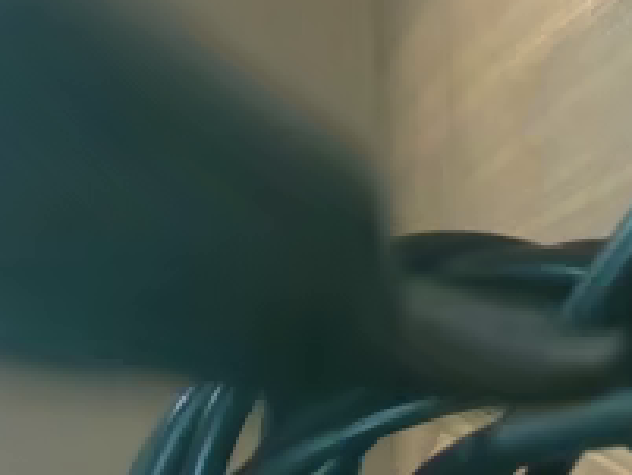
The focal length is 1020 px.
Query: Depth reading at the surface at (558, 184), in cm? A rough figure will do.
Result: 45 cm
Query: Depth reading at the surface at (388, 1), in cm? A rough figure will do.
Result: 85 cm
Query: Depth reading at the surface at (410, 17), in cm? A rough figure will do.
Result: 76 cm
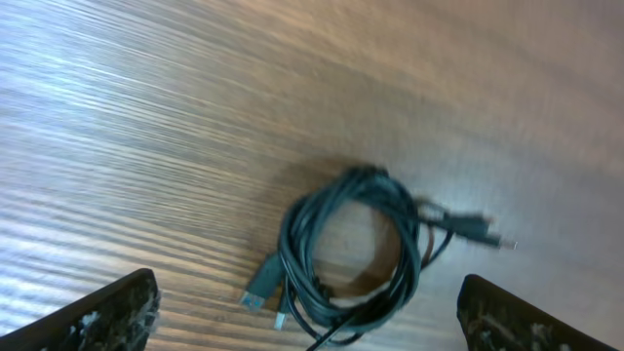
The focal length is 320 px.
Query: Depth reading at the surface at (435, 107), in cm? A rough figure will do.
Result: 21 cm
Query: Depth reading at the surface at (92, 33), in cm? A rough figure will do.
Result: 16 cm
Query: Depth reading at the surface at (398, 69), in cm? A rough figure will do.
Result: 20 cm
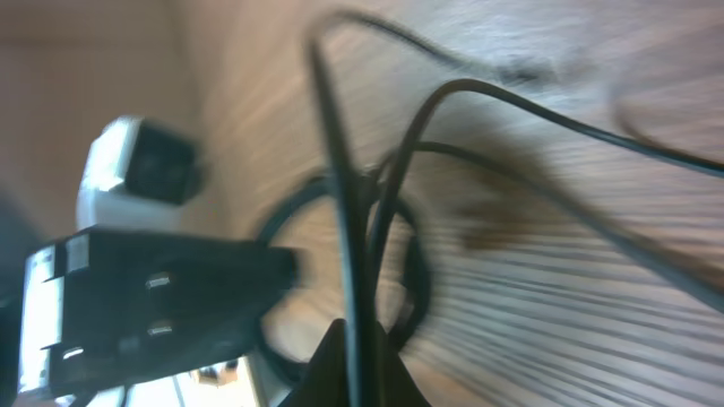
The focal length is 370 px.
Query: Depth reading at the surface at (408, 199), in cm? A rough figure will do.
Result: 24 cm
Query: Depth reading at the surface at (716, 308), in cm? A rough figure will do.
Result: 12 cm
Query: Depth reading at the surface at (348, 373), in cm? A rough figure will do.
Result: 7 cm
